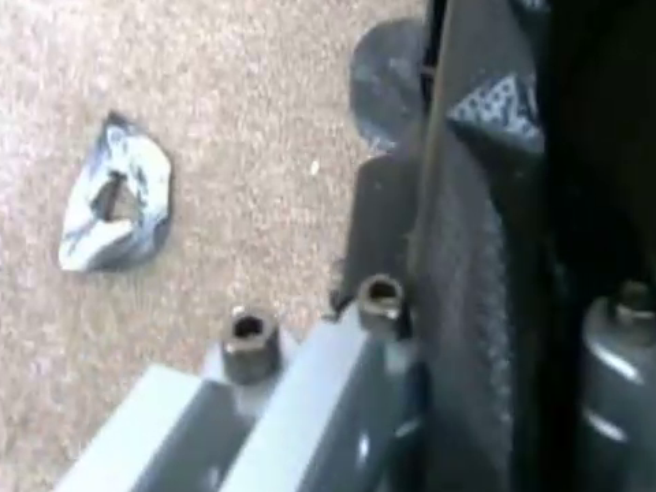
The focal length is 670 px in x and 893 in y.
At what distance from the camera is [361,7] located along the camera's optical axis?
0.36 meters

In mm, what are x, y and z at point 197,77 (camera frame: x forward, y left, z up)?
(364, 68, 68)

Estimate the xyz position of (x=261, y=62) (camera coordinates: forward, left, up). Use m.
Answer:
(0.363, 0.035, 0.075)

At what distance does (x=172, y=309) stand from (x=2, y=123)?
0.386 ft

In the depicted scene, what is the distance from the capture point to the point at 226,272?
0.35m

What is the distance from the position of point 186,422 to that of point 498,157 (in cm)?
5.1

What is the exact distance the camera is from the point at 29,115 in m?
0.37

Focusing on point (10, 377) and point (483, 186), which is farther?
point (10, 377)

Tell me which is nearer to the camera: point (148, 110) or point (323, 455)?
point (323, 455)

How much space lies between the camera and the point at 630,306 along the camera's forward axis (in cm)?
9.9

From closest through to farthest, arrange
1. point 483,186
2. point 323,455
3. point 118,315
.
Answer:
point 323,455 → point 483,186 → point 118,315

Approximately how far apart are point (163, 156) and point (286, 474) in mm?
297

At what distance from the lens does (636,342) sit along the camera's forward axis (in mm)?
94

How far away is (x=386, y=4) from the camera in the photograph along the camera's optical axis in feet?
1.19

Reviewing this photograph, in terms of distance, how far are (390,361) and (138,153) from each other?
0.28 meters

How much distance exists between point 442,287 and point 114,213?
11.10 inches

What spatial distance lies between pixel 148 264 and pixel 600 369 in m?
0.29

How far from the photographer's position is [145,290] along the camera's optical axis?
0.35 m

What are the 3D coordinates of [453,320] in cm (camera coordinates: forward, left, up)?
(9.9, -1.9, -0.8)

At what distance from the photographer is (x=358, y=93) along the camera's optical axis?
35.6 cm

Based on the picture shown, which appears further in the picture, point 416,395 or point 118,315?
point 118,315

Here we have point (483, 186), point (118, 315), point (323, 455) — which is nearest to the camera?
point (323, 455)

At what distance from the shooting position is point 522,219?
0.313 ft
